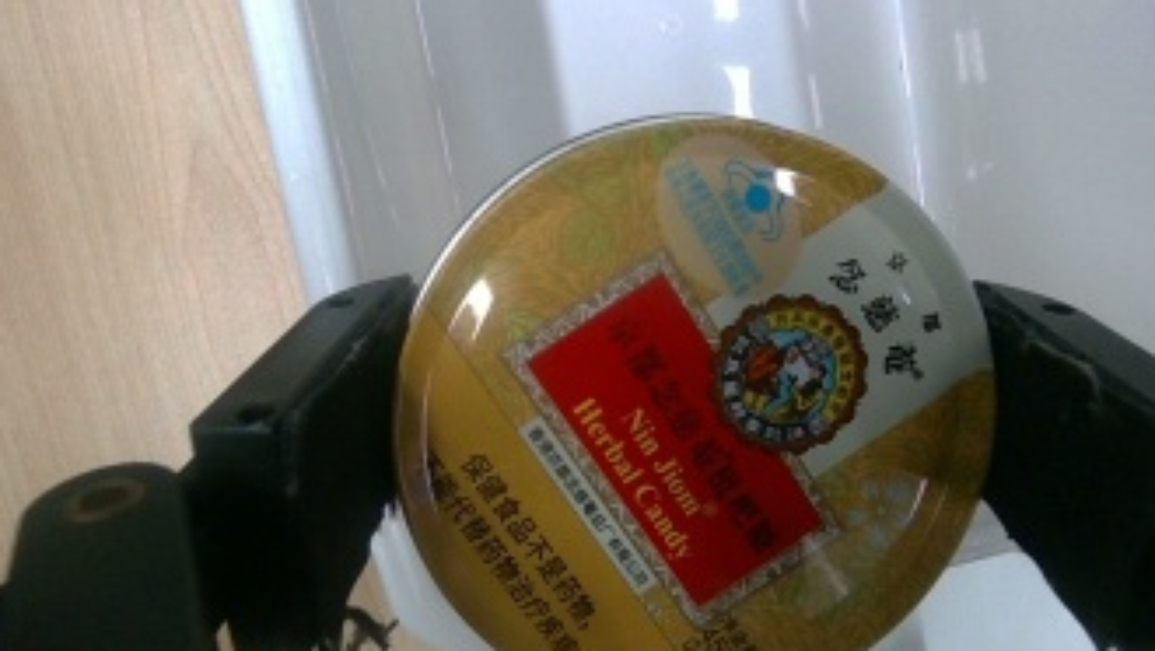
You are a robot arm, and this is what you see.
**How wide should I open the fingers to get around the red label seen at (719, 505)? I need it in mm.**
Approx. 14 mm.

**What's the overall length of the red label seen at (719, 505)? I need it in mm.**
Approx. 33 mm.

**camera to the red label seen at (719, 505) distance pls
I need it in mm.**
Approx. 83 mm.

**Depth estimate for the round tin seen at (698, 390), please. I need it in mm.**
Approx. 82 mm.

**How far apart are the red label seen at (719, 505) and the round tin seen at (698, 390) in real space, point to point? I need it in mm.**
Approx. 13 mm.

